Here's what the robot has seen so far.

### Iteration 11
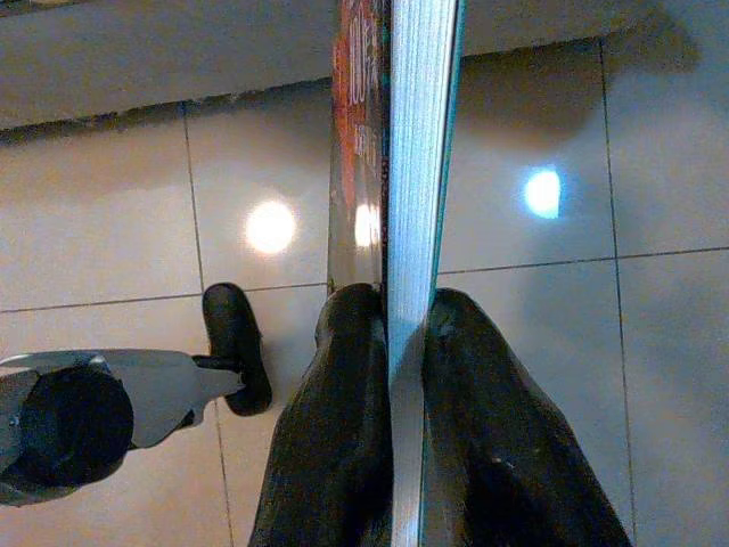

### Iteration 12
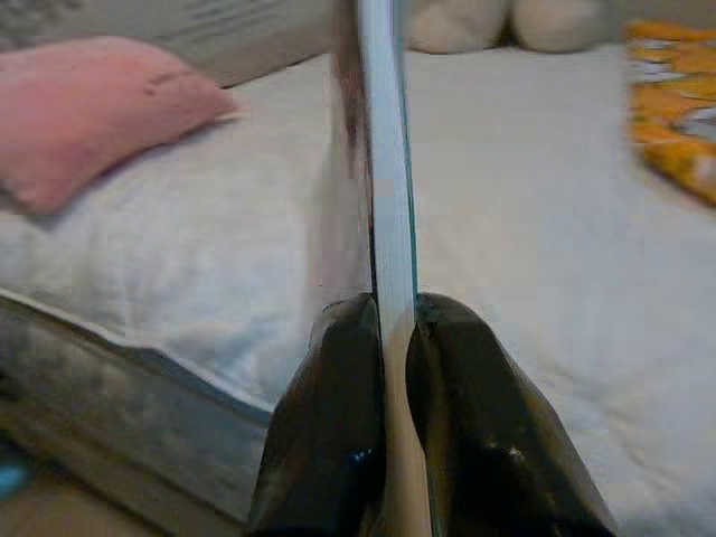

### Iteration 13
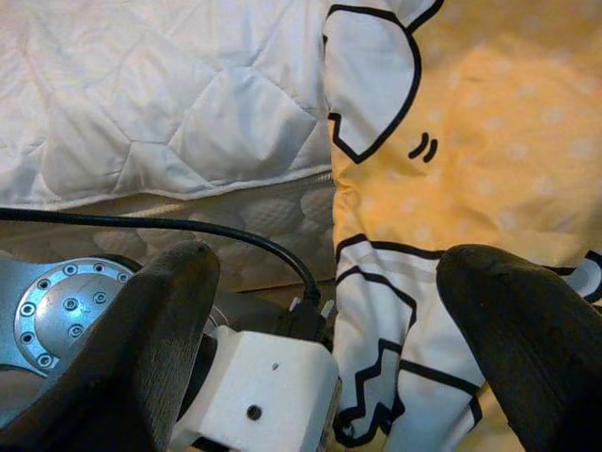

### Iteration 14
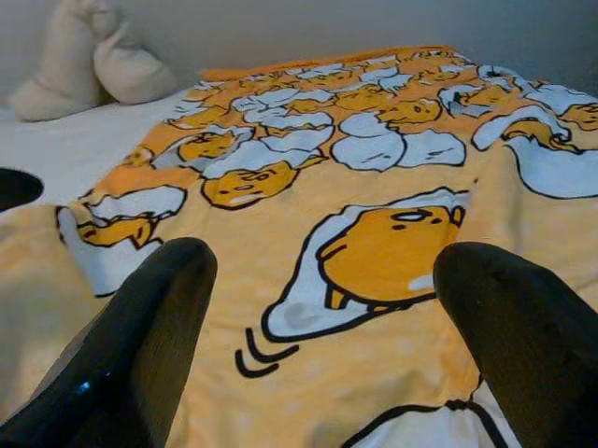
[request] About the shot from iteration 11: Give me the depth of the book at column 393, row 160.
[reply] 7.9 cm
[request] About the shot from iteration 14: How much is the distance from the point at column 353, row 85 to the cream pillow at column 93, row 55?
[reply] 76.2 cm
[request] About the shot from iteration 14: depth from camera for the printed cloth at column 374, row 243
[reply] 35.0 cm
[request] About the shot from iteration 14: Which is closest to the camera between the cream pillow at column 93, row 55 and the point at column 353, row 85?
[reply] The point at column 353, row 85
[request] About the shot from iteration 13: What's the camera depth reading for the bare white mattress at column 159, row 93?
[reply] 35.7 cm
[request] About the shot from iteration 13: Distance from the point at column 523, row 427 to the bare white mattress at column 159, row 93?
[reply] 37.0 cm
